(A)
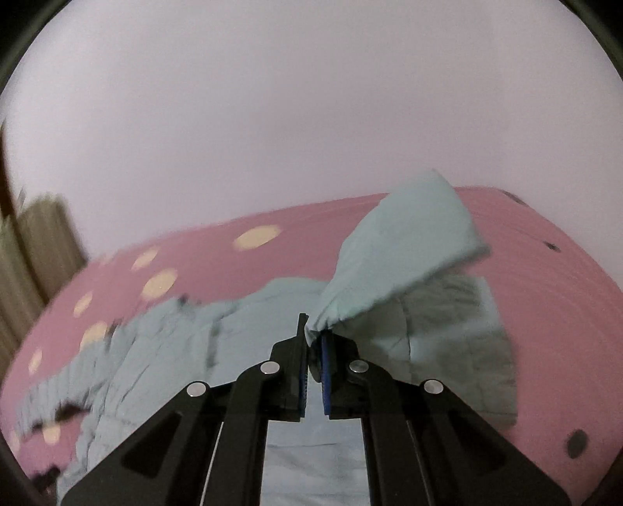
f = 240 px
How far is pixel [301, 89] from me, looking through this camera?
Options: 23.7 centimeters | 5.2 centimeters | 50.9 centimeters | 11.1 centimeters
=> 50.9 centimeters
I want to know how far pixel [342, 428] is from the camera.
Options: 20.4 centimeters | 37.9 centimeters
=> 20.4 centimeters
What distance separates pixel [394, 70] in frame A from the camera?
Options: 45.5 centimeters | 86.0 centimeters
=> 45.5 centimeters
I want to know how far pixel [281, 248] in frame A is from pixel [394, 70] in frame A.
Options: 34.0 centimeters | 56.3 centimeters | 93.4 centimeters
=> 56.3 centimeters
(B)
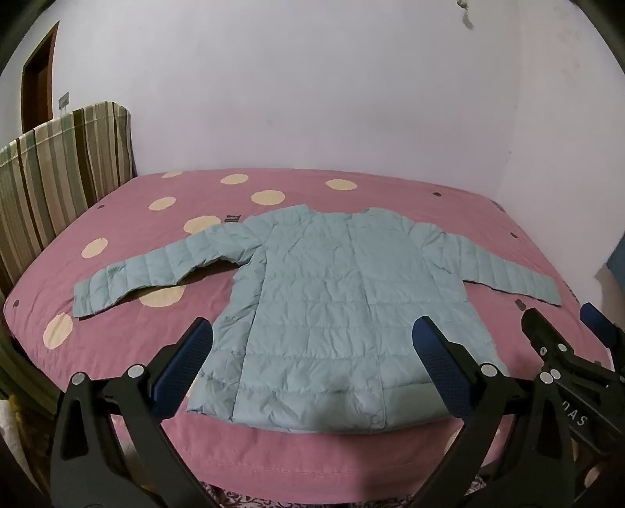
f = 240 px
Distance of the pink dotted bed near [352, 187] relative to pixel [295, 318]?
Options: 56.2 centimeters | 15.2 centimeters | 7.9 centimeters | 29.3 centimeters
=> 56.2 centimeters
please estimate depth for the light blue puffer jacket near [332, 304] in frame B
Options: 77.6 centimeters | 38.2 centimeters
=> 38.2 centimeters
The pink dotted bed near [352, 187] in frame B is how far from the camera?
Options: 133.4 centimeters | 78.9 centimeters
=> 78.9 centimeters
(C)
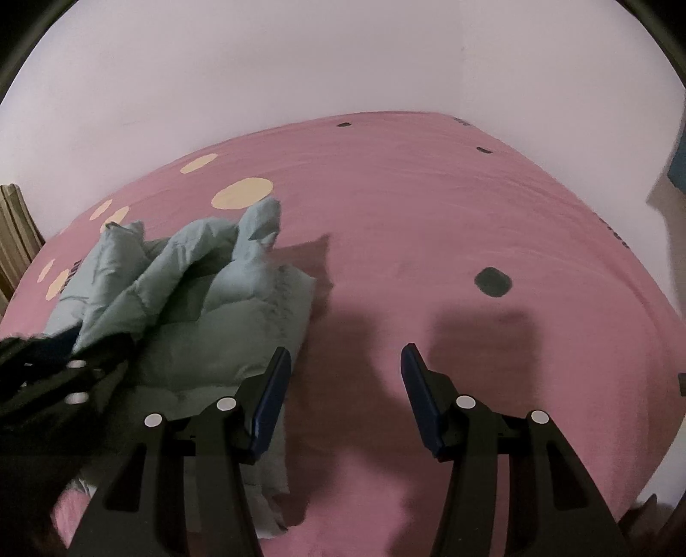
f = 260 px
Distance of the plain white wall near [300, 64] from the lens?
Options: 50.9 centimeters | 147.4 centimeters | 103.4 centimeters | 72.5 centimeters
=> 50.9 centimeters
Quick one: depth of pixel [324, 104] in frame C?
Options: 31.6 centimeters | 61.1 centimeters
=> 61.1 centimeters
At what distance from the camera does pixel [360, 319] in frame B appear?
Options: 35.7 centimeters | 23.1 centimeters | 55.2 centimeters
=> 35.7 centimeters
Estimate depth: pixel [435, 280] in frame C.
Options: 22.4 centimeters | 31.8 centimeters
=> 22.4 centimeters
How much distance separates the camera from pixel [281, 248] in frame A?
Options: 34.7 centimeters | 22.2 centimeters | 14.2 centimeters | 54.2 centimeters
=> 54.2 centimeters
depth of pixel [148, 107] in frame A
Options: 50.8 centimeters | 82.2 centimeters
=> 50.8 centimeters
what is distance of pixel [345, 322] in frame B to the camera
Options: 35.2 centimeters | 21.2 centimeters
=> 35.2 centimeters
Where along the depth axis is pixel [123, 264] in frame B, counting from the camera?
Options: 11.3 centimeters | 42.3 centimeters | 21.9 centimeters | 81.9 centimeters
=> 42.3 centimeters
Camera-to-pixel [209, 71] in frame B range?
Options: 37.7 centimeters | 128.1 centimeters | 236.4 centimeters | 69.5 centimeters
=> 69.5 centimeters
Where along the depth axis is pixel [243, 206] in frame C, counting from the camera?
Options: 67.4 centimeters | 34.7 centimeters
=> 34.7 centimeters
